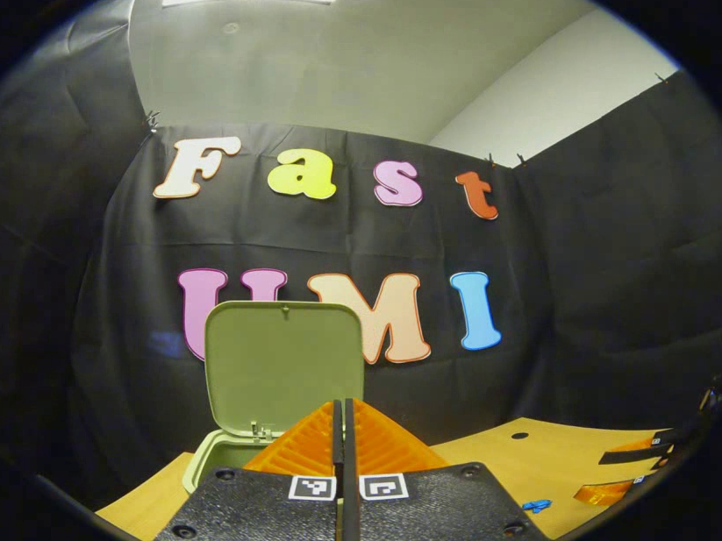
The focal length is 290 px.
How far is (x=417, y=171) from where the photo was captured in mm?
1023

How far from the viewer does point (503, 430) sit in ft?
2.279

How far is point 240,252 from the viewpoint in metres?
0.692

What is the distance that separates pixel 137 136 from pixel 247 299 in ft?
2.743

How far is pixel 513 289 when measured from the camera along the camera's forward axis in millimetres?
912

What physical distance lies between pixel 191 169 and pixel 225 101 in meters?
1.561

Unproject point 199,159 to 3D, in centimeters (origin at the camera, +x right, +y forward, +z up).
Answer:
(-54.0, 76.8, 43.4)

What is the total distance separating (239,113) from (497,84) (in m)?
1.999

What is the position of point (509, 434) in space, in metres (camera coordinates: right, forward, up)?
(0.476, 0.645, -0.577)

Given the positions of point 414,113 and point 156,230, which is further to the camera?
point 414,113

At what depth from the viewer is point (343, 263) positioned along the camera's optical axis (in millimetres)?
770

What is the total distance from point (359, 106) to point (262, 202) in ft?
5.437

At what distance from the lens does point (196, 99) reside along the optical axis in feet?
5.086

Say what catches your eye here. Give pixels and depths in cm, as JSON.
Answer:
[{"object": "lid", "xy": [282, 364], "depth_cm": 26.9}]

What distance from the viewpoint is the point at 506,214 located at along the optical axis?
1055 mm

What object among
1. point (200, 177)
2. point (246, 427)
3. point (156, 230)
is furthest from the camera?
point (200, 177)

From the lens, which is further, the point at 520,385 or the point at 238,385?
the point at 520,385

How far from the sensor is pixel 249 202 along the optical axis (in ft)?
2.490
